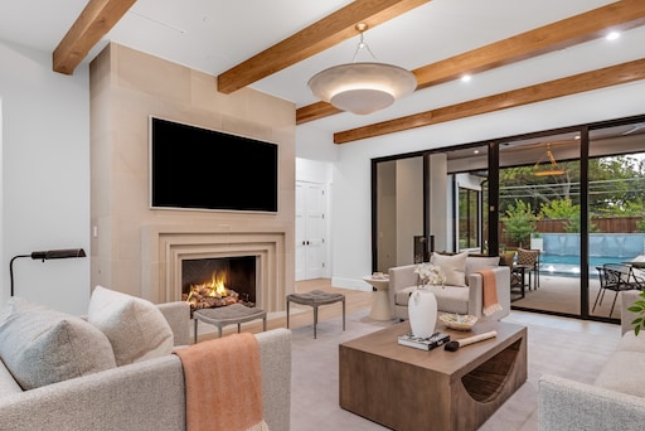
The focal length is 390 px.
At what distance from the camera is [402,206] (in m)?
6.81

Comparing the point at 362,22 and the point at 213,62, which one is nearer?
the point at 362,22

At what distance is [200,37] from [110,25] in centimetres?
81

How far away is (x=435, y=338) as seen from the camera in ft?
7.96

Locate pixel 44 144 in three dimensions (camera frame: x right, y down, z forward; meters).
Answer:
(-2.81, -0.72, 4.03)

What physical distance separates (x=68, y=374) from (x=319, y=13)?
3007mm

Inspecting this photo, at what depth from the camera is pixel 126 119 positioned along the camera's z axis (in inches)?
155

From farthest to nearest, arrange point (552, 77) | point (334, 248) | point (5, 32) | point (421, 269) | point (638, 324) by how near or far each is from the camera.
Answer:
point (334, 248) → point (552, 77) → point (5, 32) → point (421, 269) → point (638, 324)

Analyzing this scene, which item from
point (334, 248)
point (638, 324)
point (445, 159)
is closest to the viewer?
point (638, 324)

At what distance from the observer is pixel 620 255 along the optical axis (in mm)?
4584

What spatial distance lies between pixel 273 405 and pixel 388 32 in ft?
10.4

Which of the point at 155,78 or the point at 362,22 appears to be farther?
the point at 155,78

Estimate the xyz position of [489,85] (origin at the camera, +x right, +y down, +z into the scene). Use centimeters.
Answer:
(203, -158, 470)

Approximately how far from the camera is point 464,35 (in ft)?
11.7

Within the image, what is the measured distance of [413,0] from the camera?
2.70 metres

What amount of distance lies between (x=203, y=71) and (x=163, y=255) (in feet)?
6.93

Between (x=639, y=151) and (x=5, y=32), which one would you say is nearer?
(x=5, y=32)

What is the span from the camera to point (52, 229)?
4047 mm

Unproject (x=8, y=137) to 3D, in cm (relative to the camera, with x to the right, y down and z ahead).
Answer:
(-301, -74, 382)

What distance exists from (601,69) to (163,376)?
16.6ft

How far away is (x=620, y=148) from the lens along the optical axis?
4.61 m

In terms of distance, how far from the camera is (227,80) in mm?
4465

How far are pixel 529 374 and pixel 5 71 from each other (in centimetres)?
536
